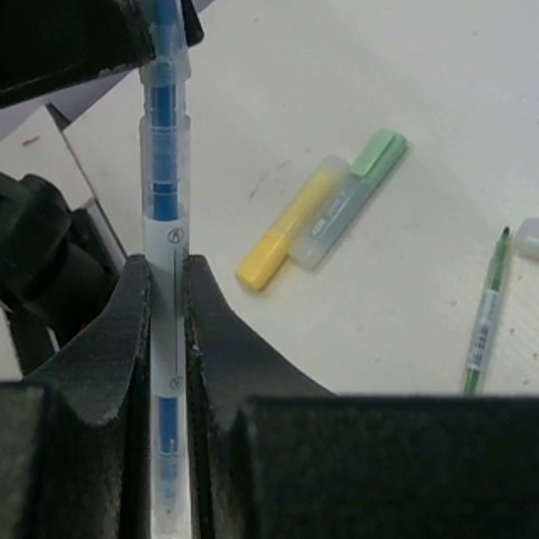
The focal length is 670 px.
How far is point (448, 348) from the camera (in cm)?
37.9
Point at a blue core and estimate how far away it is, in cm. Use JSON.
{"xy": [161, 125], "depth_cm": 12.6}
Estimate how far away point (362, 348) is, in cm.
40.8
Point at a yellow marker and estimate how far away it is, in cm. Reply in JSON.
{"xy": [286, 242], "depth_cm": 47.0}
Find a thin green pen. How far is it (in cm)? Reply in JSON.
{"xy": [485, 311], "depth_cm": 37.2}
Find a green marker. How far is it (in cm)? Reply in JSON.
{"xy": [353, 188], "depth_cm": 46.5}
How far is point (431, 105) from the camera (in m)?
0.485
